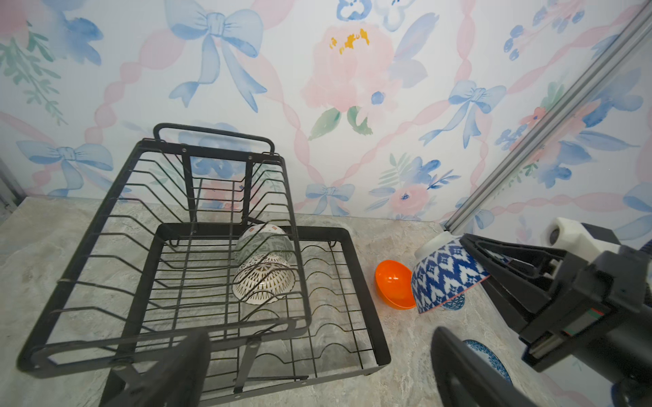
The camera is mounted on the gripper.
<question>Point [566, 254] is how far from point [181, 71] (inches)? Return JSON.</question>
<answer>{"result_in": 22.2}</answer>
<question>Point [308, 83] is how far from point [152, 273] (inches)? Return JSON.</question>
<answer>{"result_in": 17.3}</answer>
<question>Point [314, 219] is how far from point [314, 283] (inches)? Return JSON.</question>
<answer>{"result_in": 8.1}</answer>
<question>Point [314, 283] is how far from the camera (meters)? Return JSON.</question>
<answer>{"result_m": 0.510}</answer>
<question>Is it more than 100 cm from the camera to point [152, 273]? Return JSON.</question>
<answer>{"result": false}</answer>
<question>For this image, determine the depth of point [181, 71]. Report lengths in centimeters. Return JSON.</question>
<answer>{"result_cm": 39.8}</answer>
